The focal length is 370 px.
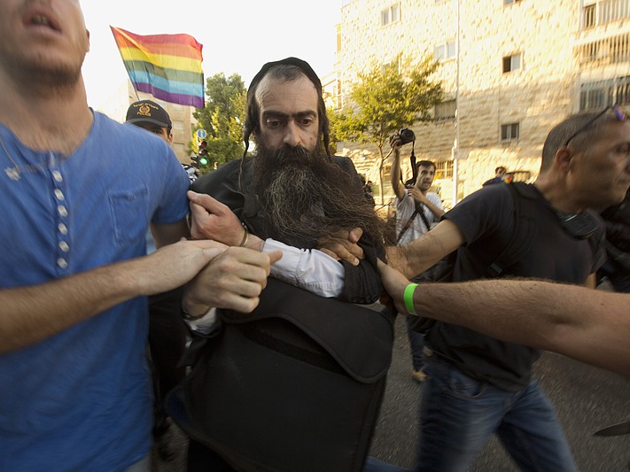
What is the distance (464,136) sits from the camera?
68.3 feet

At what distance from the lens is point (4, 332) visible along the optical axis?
31.3 inches

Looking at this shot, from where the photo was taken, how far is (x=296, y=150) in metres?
1.62

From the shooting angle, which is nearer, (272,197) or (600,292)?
(600,292)

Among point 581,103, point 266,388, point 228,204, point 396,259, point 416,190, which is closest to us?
point 266,388

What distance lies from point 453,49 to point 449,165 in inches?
251

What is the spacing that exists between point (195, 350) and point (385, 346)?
0.58 metres

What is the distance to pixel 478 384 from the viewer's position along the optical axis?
1.62 metres

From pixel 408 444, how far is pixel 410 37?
951 inches

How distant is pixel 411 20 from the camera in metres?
22.2

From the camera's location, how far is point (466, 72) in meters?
20.5

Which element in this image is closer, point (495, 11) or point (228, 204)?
point (228, 204)

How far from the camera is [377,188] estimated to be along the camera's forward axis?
72.8ft

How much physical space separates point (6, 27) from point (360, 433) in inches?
53.1

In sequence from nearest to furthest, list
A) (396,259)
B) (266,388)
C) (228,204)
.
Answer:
(266,388) → (228,204) → (396,259)

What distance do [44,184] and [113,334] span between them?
0.46 m

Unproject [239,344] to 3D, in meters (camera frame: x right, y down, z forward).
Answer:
(-0.21, 0.30, 1.01)

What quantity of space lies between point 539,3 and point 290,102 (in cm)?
2242

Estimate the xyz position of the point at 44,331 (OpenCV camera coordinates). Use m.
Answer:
(-0.63, 0.22, 0.84)

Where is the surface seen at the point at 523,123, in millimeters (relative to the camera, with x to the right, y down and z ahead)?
(10500, -5681, 19048)

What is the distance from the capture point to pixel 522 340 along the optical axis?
114 centimetres

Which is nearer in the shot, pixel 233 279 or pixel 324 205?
pixel 233 279

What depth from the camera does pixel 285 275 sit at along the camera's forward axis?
1120 millimetres
